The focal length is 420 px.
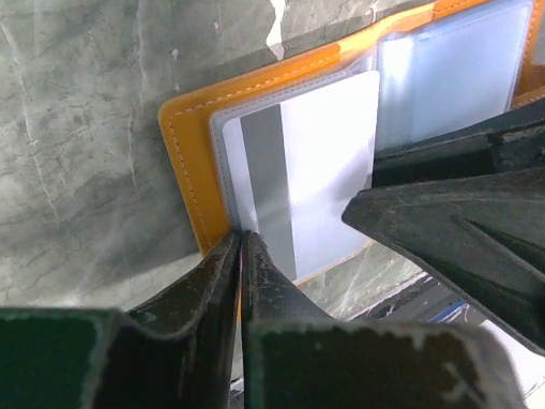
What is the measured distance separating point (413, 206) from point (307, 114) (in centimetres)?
4.4

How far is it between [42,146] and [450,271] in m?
0.13

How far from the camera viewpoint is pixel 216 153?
12.4 cm

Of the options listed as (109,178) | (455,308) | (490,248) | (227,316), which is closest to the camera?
(227,316)

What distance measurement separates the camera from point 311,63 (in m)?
0.12

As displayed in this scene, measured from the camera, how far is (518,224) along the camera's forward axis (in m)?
0.13

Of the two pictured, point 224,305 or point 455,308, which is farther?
point 455,308

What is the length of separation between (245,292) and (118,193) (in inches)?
2.13

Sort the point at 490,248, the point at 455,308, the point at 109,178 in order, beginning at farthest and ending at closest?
1. the point at 455,308
2. the point at 490,248
3. the point at 109,178

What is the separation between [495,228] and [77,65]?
0.416 ft

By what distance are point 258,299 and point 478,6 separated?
132mm

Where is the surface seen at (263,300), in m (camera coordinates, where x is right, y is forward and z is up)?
(-0.002, 0.086, -0.019)

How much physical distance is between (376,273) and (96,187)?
0.16 metres

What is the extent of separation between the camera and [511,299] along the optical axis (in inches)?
5.70

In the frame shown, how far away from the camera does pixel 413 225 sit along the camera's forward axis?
140 millimetres

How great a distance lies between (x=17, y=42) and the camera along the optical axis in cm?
8.8

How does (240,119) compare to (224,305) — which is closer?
(224,305)

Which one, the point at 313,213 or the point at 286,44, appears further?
the point at 313,213

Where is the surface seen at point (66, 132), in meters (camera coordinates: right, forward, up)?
(-0.052, 0.103, 0.018)

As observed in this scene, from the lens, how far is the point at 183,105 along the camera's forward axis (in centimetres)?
11.3

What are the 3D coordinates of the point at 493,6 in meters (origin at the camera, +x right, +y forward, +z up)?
(0.078, 0.147, 0.070)

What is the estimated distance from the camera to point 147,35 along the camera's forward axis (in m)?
0.10

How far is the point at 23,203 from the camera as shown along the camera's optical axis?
10.7 cm
